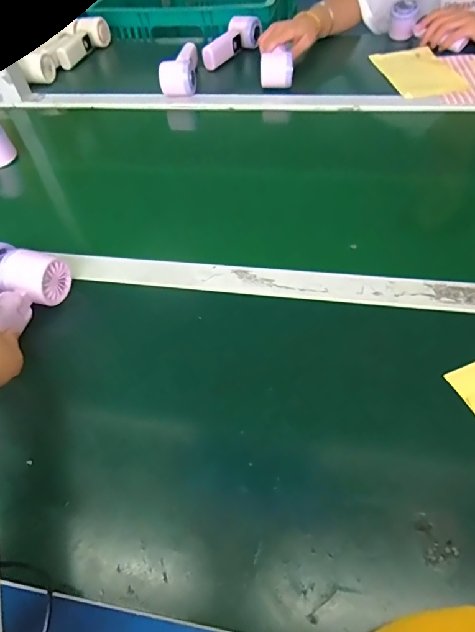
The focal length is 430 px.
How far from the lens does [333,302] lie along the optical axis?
0.460 m

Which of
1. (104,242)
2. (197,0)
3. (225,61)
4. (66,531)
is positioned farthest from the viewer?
(197,0)

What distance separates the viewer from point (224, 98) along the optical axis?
0.782m

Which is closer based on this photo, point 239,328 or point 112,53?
point 239,328

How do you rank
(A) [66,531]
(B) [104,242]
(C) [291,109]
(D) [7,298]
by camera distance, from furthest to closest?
(B) [104,242] → (C) [291,109] → (D) [7,298] → (A) [66,531]

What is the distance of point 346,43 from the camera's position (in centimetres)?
98.8

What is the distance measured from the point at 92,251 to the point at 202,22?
605 mm

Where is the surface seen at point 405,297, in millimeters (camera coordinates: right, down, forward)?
(177, -20, 449)

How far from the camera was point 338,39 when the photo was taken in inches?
39.05

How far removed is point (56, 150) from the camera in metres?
0.926

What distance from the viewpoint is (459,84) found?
780 mm

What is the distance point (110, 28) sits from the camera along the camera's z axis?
3.388 feet

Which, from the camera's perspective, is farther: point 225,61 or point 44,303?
point 225,61

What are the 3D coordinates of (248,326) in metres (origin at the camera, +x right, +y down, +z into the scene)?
(0.013, 0.012, 0.493)

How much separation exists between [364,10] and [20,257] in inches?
37.49

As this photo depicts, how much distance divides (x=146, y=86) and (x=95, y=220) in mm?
362

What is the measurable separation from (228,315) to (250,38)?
725 millimetres

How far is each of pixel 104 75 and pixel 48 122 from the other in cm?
21.9

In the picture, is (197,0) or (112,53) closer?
(112,53)

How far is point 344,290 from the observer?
0.464m

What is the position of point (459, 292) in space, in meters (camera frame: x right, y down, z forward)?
(0.233, -0.025, 0.447)

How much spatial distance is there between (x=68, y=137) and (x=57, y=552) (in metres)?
0.853

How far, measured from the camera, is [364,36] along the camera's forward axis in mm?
975
